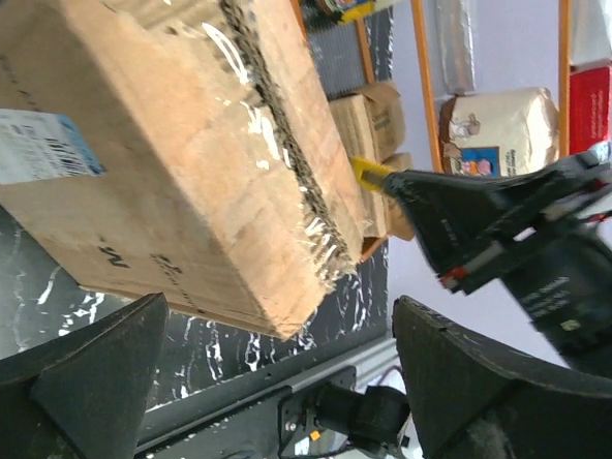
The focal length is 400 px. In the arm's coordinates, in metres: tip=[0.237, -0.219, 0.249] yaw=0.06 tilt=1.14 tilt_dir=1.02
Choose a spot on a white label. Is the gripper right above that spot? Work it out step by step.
White label: pixel (20, 145)
Going straight down, the gripper lands at: (29, 268)
Offset right in the image ≈ -0.043 m
Offset up in the image ≈ 0.068 m
Image right, in the arm's axes = (cos(yaw), sin(yaw)) = (cos(0.06), sin(0.06)) = (0.998, 0.060)
Image up, in the arm's axes = (-sin(yaw), cos(yaw)) = (-0.060, 0.998)
Move = offset right · image right + offset up · image up = -0.043 · (0.998, 0.060) + 0.068 · (-0.060, 0.998) = (-0.047, 0.065) m
Goal = tip + move = (0.237, -0.219) + (-0.047, 0.065) = (0.190, -0.154) m
Length of the move = √((-0.047)² + 0.065²) = 0.080 m
Lined up (within 0.02 m)? 0.080 ≥ 0.02, so no
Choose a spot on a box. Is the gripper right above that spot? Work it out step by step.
Box: pixel (132, 147)
Going straight down, the gripper lands at: (29, 268)
Offset right in the image ≈ -0.037 m, after correcting for the viewing angle (in raw pixels, the point is right of the landing spot)
Offset up in the image ≈ 0.055 m
Image right, in the arm's axes = (cos(yaw), sin(yaw)) = (cos(0.06), sin(0.06)) = (0.998, 0.060)
Image up, in the arm's axes = (-sin(yaw), cos(yaw)) = (-0.060, 0.998)
Move = offset right · image right + offset up · image up = -0.037 · (0.998, 0.060) + 0.055 · (-0.060, 0.998) = (-0.040, 0.053) m
Goal = tip + move = (0.237, -0.219) + (-0.040, 0.053) = (0.197, -0.166) m
Length of the move = √((-0.040)² + 0.053²) = 0.066 m
Lined up (within 0.02 m)? 0.066 ≥ 0.02, so no
